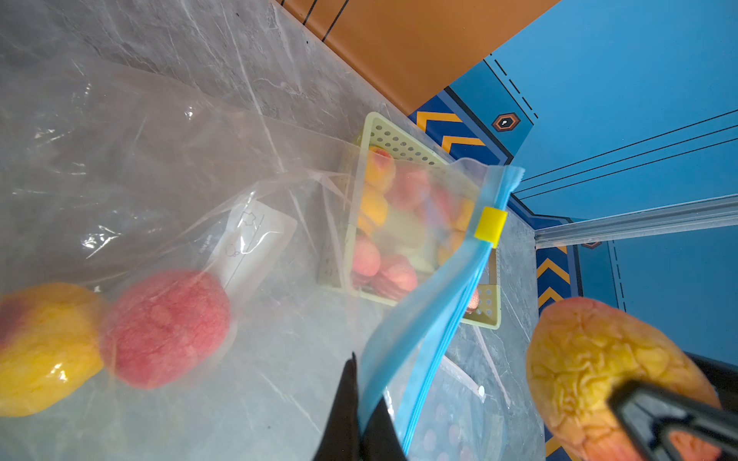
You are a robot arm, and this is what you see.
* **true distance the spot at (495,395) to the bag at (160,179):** 62 cm.
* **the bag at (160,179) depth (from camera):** 25 cm.
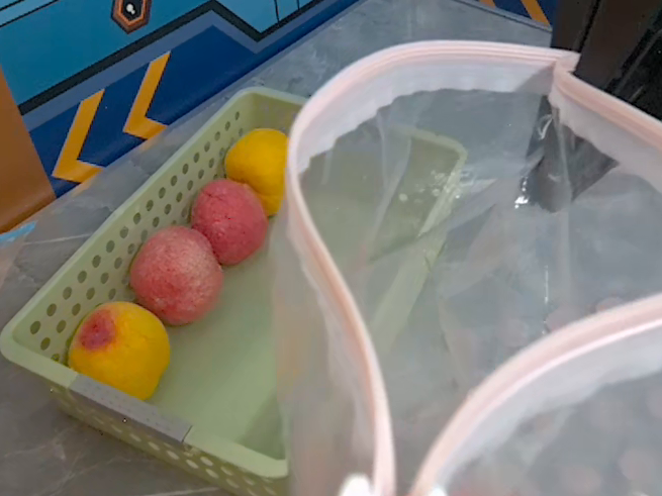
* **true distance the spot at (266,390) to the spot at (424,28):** 52 cm.
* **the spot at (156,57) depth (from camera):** 71 cm.
